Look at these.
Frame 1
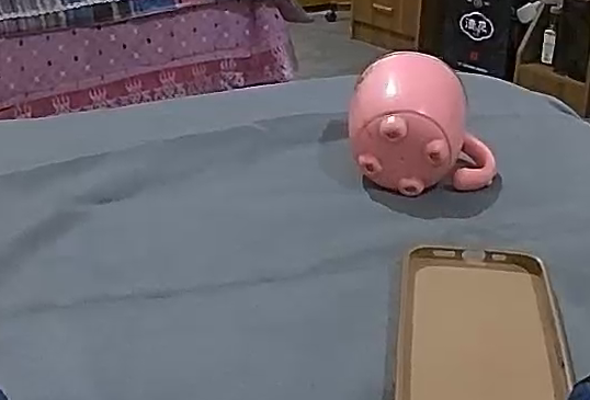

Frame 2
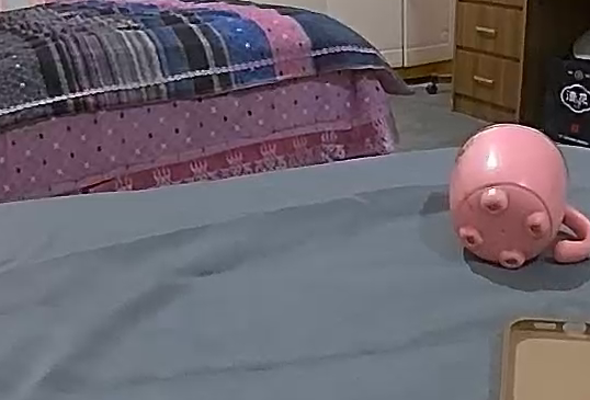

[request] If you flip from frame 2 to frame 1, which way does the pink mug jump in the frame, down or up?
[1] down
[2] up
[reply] [2] up
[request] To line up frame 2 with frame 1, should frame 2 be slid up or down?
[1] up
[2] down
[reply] [1] up
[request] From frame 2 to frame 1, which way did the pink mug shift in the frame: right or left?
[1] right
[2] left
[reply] [2] left
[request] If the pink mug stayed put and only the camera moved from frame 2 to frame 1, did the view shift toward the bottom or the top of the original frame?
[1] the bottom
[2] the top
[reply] [1] the bottom
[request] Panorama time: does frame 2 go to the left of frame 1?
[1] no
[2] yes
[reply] [2] yes
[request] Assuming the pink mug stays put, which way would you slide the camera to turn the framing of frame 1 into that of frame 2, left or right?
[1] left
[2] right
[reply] [1] left
